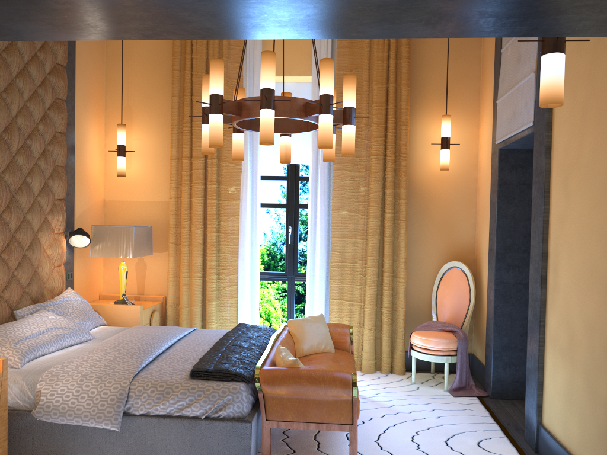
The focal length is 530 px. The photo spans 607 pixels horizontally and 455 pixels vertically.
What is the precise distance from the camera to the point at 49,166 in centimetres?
440

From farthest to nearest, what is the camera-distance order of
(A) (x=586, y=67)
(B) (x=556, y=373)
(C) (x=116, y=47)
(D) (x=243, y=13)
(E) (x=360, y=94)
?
(C) (x=116, y=47) > (E) (x=360, y=94) > (B) (x=556, y=373) > (A) (x=586, y=67) > (D) (x=243, y=13)

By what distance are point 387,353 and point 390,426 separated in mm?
1363

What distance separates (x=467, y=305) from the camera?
5036 millimetres

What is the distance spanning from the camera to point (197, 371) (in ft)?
10.4

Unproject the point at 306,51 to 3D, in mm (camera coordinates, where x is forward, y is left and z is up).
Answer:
(5401, -34, 1926)

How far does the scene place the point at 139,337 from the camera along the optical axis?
390cm

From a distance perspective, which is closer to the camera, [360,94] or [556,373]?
[556,373]

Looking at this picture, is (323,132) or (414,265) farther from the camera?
(414,265)

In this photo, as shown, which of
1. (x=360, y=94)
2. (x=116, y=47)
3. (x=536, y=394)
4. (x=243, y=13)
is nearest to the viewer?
(x=243, y=13)

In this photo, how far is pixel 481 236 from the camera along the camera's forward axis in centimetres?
513

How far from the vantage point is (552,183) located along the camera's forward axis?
3.39 meters

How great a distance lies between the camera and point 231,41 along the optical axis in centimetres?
529

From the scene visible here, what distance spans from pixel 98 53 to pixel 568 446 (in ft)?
17.6

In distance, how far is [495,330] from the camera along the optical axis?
4.54m

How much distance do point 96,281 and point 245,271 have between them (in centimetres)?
158

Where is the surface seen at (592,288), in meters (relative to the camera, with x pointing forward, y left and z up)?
(2.82, -1.55, -0.27)

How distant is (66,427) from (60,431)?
4 cm

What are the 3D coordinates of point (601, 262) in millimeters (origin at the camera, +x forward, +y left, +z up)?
(2727, -1546, -123)

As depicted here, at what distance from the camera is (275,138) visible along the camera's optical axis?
5.67 m

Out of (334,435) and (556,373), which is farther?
(334,435)

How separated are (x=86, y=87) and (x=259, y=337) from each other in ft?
10.1

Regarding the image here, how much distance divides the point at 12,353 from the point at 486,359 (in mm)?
3763
